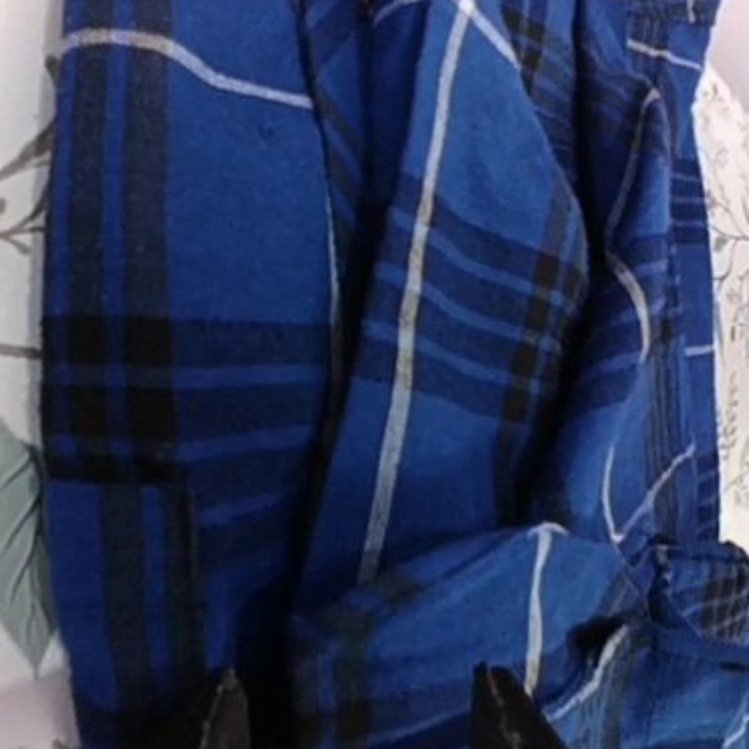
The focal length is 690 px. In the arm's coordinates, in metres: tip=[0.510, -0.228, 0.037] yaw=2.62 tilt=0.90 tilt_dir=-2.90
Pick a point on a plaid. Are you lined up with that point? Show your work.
Plaid: at (379, 439)
Spot straight below the gripper: (335, 686)
Gap right in the picture ≈ 0.016 m
Gap up in the picture ≈ 0.039 m
Picture right, in the arm's axes = (cos(yaw), sin(yaw)) = (cos(2.62), sin(2.62)) = (-0.867, 0.498)
Picture up, in the arm's axes = (-sin(yaw), cos(yaw)) = (-0.498, -0.867)
Move = gap right × picture right + gap up × picture up = 0.016 × (-0.867, 0.498) + 0.039 × (-0.498, -0.867) = (-0.033, -0.026) m
Target = tip + move = (0.510, -0.228) + (-0.033, -0.026) = (0.477, -0.254) m
Distance to move = √((-0.033)² + (-0.026)²) = 0.042 m
Lined up (within 0.02 m)? 0.042 ≥ 0.02, so no
